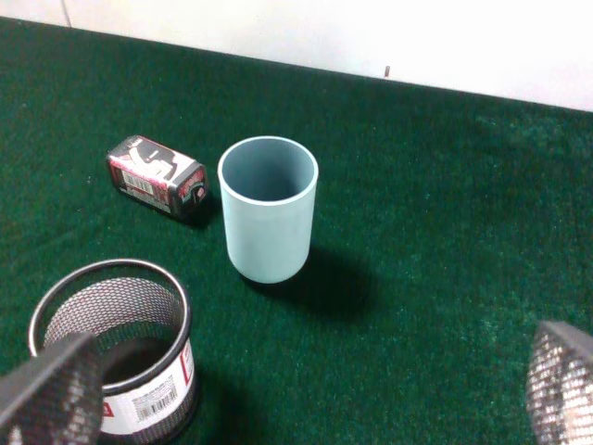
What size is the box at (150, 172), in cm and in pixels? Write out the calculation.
Real span ≈ 9.3 cm
Edge pixels: (109, 152), (205, 198)
Span in pixels = sqrt((205 - 109)^2 + (198 - 152)^2) = 106 px
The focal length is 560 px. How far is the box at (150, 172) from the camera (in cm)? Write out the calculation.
Distance from the camera = focal length * real span / span in pixels = 560 * 9.3 / 106 = 49.1 cm
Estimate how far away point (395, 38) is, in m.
0.62
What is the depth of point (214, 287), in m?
0.46
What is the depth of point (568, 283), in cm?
46.8
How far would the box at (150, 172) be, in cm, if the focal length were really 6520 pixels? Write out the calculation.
Distance from the camera = focal length * real span / span in pixels = 6520 * 9.3 / 106 = 572.0 cm
